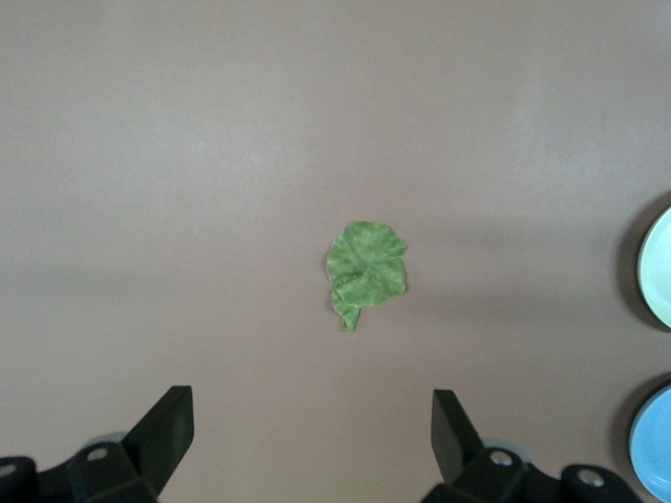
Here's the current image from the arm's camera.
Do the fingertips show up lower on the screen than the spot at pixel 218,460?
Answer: no
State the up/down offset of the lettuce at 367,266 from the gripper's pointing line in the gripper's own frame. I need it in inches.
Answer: up by 0.6
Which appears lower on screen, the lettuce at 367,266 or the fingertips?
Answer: the fingertips
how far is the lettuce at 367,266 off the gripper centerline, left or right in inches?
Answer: right by 1.8
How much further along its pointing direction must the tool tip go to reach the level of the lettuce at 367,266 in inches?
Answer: 14.4
